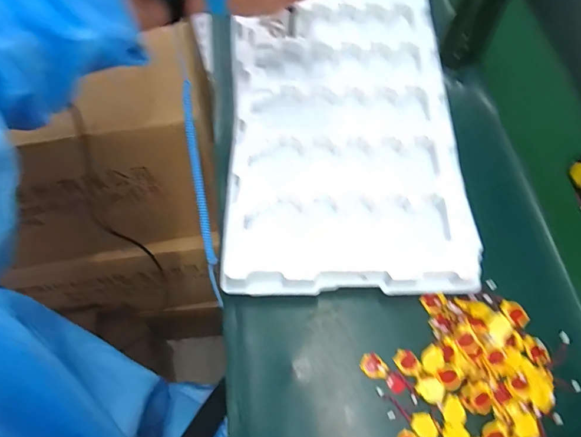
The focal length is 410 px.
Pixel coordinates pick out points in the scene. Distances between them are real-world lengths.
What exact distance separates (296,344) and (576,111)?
0.68m

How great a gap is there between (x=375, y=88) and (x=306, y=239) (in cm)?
21.5

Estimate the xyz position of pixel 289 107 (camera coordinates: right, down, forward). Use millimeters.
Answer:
(0, -131, 493)

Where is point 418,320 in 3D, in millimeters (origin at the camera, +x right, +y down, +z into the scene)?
(129, 103, 399)

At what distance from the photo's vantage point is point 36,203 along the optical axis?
53.3cm

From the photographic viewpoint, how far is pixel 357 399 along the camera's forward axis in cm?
36.6

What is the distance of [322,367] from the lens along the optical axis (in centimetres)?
38.6

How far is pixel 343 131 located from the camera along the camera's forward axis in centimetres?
46.9

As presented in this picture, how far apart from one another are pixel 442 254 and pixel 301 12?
38.3 cm

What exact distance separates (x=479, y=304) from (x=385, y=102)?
25.4cm

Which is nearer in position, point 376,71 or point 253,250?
point 253,250

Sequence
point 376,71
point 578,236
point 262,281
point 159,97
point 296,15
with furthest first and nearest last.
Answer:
point 578,236 → point 296,15 → point 376,71 → point 159,97 → point 262,281

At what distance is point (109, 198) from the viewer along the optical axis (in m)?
0.55

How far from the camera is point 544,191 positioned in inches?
29.16

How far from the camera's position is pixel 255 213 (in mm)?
425

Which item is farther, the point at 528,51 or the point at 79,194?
the point at 528,51

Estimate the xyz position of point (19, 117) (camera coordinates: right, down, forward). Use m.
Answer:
(-0.213, -0.079, 0.342)

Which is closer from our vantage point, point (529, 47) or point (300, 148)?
point (300, 148)

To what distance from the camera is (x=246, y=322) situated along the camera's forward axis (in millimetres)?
407

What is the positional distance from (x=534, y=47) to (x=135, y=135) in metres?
0.67

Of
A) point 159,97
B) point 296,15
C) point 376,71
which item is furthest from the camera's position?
point 296,15

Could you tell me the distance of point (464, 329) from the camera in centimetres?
37.4

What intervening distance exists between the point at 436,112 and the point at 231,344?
34.6cm
